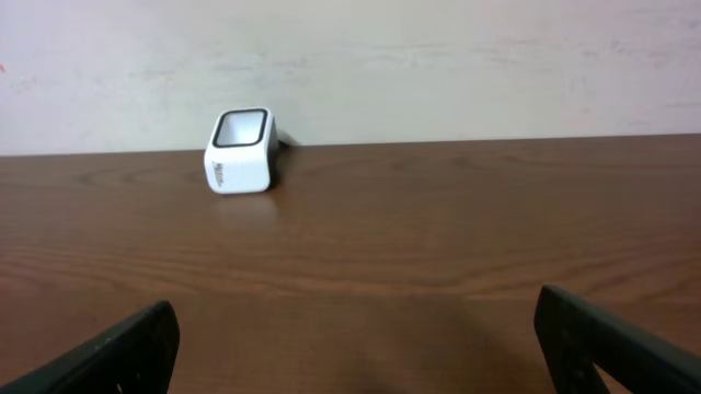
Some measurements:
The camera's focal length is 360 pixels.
> The wall near (438, 55): less than 800 mm from camera? True or false?
True.
> Is the point at (482, 112) less than 1400 mm from the camera? True or false?
True.
> Is the point at (664, 158) nearer to the camera than the point at (75, 80), or the other way round? Reply in plain English.
It looks like the point at (664, 158) is nearer.
> How far does the point at (570, 76) lie from the point of view of this shot? Reply in plain English.
The depth is 521 mm.
> Need to know if the point at (402, 238) is further from the camera than the point at (233, 49). True or false?
False.
> Range to the point at (191, 102)? Reply in plain English.
612 mm.
